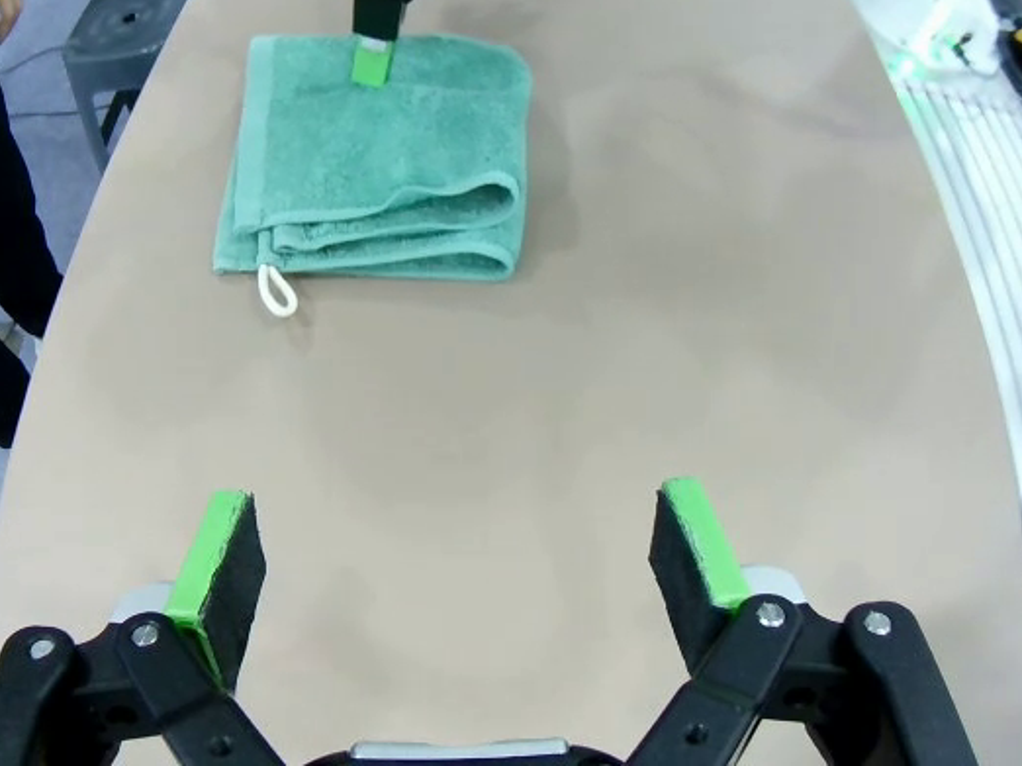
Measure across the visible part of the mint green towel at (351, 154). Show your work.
True span ~ 18.0 cm
Edges: (237, 151), (525, 161)
Span in pixels = sqrt((525 - 237)**2 + (161 - 151)**2) = 288 px
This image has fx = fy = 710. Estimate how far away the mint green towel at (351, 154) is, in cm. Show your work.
Distance from the camera = focal length * true span / span in pixels = 710 * 18.0 / 288 = 44.4 cm
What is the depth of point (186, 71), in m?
0.49
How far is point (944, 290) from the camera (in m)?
0.40
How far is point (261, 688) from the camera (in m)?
0.29
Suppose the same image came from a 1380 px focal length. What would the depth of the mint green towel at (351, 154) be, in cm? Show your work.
Distance from the camera = focal length * true span / span in pixels = 1380 * 18.0 / 288 = 86.2 cm
